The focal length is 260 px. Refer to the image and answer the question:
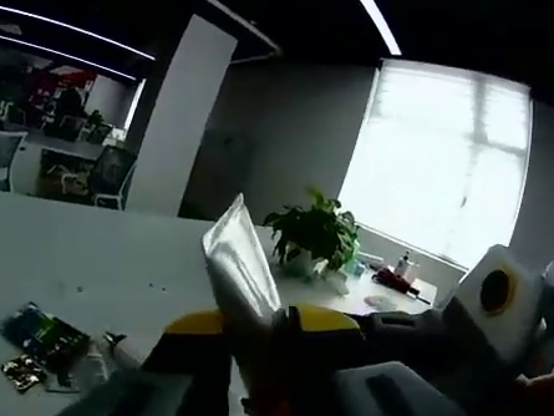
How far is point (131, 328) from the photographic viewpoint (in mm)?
431

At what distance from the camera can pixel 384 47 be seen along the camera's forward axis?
2.425 meters

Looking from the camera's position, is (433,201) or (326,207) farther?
(433,201)

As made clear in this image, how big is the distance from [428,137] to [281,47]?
2200 mm

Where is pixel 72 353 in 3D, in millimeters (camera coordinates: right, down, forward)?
(-328, 254, 286)

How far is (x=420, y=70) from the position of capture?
7.232 feet

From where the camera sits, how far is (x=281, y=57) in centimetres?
329.4

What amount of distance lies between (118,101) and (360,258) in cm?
582.5

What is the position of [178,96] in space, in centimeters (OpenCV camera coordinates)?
(-109.4, -124.5, 261.0)

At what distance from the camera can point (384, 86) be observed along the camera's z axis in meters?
2.478

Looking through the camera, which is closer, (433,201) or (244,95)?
(433,201)

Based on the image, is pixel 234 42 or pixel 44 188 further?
pixel 234 42

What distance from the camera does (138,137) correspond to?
258.0 centimetres

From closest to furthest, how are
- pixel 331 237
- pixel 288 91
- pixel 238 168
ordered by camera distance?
1. pixel 331 237
2. pixel 288 91
3. pixel 238 168

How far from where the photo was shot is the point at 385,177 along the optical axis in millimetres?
2442

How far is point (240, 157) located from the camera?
11.496ft

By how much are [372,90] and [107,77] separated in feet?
17.589

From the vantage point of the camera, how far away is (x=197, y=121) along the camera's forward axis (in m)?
2.904

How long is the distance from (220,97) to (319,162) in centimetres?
221.8

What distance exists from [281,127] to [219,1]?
1.725 m

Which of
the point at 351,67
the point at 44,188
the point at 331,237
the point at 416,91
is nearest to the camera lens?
the point at 331,237

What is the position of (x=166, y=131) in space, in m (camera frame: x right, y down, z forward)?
(-1.234, -0.848, 2.660)

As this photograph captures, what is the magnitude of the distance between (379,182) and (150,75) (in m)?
2.952
